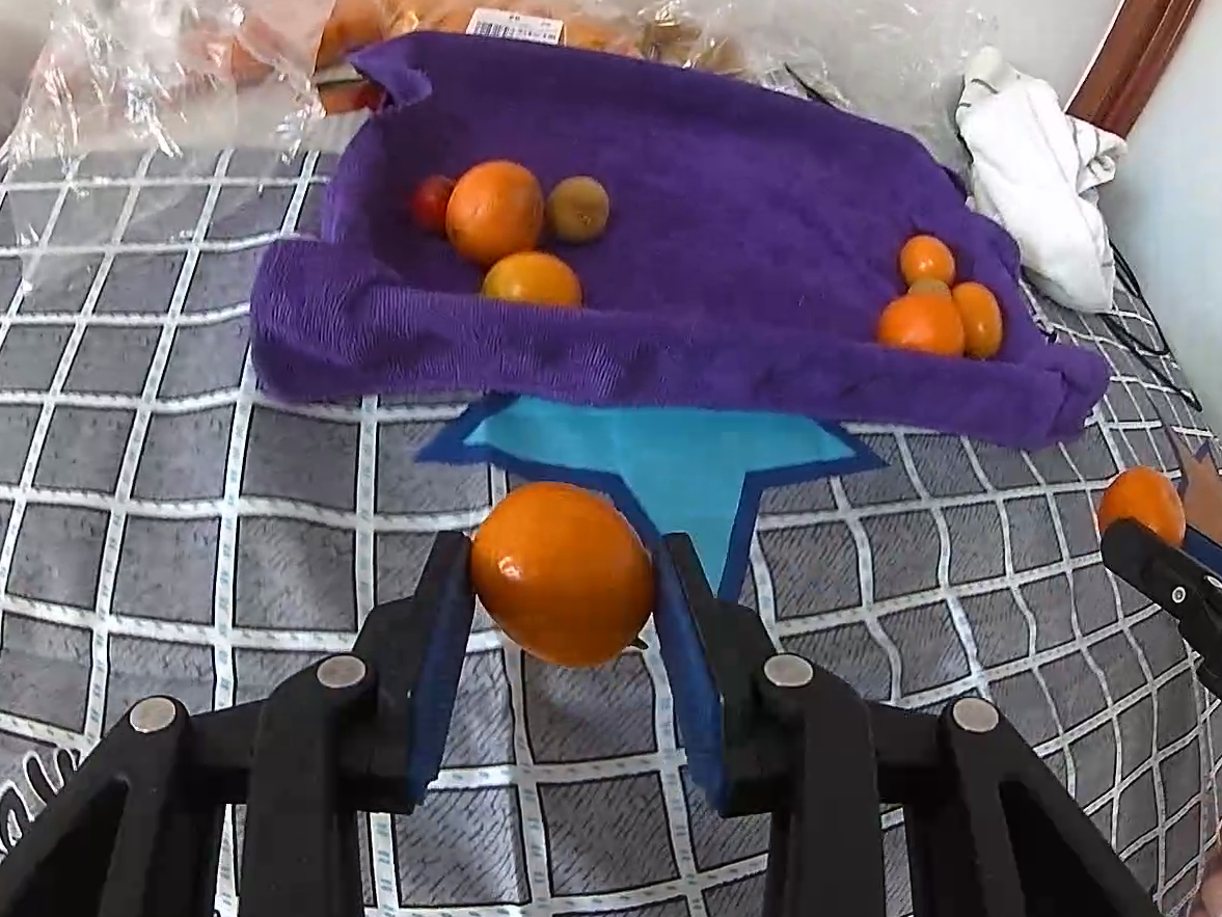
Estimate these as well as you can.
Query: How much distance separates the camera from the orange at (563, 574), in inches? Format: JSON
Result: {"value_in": 4.1}
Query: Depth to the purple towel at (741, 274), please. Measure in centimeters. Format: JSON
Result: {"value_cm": 27.8}
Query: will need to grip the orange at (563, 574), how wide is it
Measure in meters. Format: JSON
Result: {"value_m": 0.035}
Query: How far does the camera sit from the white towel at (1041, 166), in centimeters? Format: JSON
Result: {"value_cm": 33.0}
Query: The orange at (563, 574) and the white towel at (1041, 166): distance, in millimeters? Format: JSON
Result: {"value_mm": 442}
